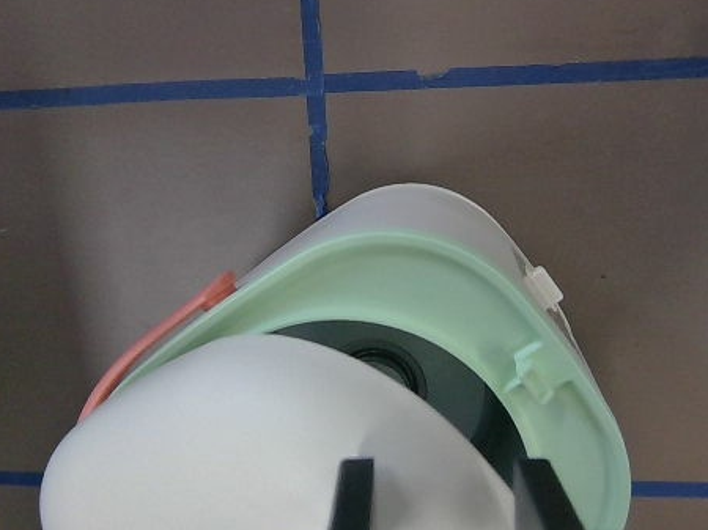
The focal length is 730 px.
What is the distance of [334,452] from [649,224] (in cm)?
27.7

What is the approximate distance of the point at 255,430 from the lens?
0.558 feet

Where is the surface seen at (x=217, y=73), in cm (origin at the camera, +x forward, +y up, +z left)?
(39.4, 10.3, 7.3)

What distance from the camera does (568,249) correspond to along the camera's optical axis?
1.288ft

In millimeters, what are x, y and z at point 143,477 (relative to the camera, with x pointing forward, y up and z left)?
(177, -50, 49)

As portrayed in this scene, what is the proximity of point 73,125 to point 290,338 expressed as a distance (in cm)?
28.3

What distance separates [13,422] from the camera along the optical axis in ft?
1.575

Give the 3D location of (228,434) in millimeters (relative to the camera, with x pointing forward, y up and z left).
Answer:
(171, -39, 29)

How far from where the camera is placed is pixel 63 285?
0.445m

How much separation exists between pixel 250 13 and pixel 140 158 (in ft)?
0.336

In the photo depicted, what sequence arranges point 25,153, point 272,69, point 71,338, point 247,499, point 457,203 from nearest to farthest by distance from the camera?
point 247,499, point 457,203, point 272,69, point 25,153, point 71,338

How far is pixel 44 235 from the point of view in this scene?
1.435ft

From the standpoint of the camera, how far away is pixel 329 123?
0.393 metres

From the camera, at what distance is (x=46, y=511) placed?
0.192 meters

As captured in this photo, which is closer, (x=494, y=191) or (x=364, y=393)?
(x=364, y=393)

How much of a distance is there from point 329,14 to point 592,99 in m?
0.143

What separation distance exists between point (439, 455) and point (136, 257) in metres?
0.305

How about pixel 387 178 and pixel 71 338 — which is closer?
pixel 387 178

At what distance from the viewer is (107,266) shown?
1.435ft

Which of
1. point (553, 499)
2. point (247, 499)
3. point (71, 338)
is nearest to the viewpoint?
point (553, 499)

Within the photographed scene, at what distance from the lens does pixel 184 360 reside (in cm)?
18.8

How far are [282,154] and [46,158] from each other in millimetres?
137

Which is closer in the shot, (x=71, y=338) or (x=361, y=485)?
(x=361, y=485)
